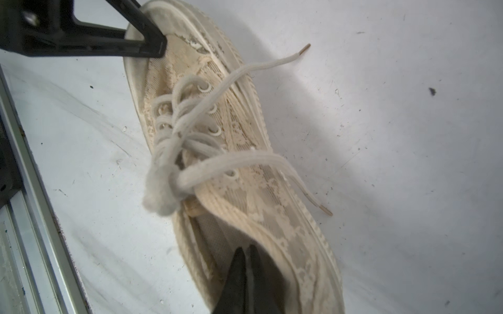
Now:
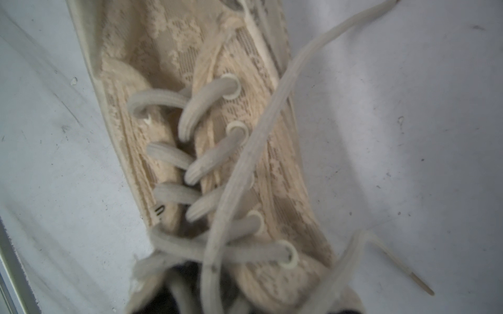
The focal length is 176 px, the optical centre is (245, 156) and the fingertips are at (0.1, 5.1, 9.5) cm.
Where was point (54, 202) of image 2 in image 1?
[110, 218]
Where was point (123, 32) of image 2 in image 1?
[155, 86]
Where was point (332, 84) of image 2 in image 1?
[288, 83]
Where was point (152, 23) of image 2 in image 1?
[169, 80]
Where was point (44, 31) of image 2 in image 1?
[105, 105]
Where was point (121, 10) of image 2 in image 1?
[154, 76]
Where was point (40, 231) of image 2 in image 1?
[98, 247]
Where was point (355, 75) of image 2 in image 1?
[300, 75]
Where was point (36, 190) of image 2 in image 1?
[97, 213]
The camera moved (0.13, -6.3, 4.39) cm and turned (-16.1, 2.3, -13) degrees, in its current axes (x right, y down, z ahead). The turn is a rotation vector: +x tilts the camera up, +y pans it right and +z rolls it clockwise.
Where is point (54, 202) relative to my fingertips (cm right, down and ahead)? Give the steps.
Match in image 1: (110, 218)
Lens distortion: small
Corrected for the turn = (110, 218) rotated by (16.1, -2.3, 13) degrees = (98, 136)
Disparity in y = 136 − 202 = -66 px
Pixels from centre = 136 − 156 = -20 px
Depth = (focal length × move down − pixels from centre × move ahead) ÷ disparity = (176 × (-6.3) − (-20) × 4.39) ÷ (-66) = (-1108.8 − (-87.8)) ÷ (-66) = -1021 ÷ (-66) = 15.5 cm
Right of the camera ≈ -16.8 cm
Down from the camera ≈ 3.7 cm
Offset = (right, down, depth) − fingertips = (-16.8, 3.7, 15.5) − (0.1, 5.1, 9.5) = (-16.9, -1.4, 6.0) cm
Between the fingers? no
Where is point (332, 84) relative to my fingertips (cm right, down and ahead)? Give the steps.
Match in image 1: (288, 83)
Lens distortion: small
Corrected for the turn = (288, 83) rotated by (16.1, -2.3, 13) degrees = (311, 31)
Disparity in y = 31 − 84 = -53 px
Pixels from centre = 31 − 156 = -125 px
Depth = (focal length × move down − pixels from centre × move ahead) ÷ disparity = (176 × (-6.3) − (-125) × 4.39) ÷ (-53) = (-1108.8 − (-548.75)) ÷ (-53) = -560.05 ÷ (-53) = 10.6 cm
Right of the camera ≈ 5.2 cm
Down from the camera ≈ -4.1 cm
Offset = (right, down, depth) − fingertips = (5.2, -4.1, 10.6) − (0.1, 5.1, 9.5) = (5.1, -9.2, 1.1) cm
Between the fingers? no
